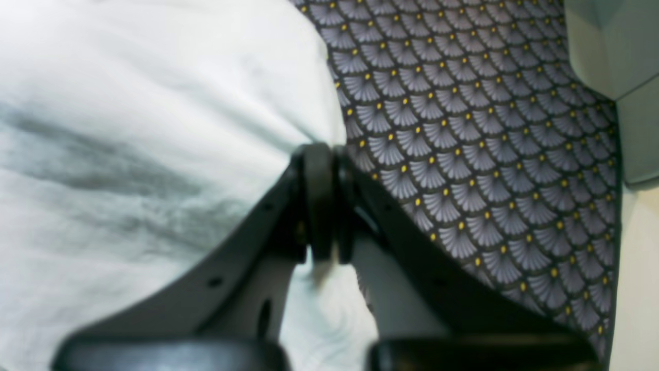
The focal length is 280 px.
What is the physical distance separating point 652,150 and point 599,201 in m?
0.075

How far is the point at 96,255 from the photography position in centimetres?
15.9

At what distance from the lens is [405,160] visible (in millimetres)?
222

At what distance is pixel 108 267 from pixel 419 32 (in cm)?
30.4

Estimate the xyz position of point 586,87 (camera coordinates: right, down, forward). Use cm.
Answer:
(27.8, -10.7, 30.2)

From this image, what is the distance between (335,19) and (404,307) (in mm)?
253

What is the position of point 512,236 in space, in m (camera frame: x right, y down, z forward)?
(0.144, 0.040, 0.222)

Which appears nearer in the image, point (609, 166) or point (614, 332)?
point (614, 332)

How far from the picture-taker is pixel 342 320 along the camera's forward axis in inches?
6.34

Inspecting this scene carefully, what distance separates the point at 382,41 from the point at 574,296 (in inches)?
10.25

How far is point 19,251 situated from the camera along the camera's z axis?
151 millimetres

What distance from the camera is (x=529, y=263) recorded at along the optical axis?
0.217 m

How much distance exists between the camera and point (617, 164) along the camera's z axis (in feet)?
0.907

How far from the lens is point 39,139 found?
0.510 feet

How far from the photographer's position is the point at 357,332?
0.161m

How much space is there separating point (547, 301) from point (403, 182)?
0.139 meters

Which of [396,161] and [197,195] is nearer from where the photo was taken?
[197,195]

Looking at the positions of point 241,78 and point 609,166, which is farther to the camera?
point 609,166

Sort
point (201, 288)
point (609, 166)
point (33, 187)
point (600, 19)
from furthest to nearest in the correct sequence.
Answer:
1. point (600, 19)
2. point (609, 166)
3. point (33, 187)
4. point (201, 288)

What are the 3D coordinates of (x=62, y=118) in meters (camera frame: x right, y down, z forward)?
(-0.152, -0.038, 0.158)

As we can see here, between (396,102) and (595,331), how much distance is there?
23.5 centimetres

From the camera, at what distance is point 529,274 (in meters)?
0.214

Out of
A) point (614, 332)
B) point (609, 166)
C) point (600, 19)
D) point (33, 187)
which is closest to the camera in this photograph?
point (33, 187)
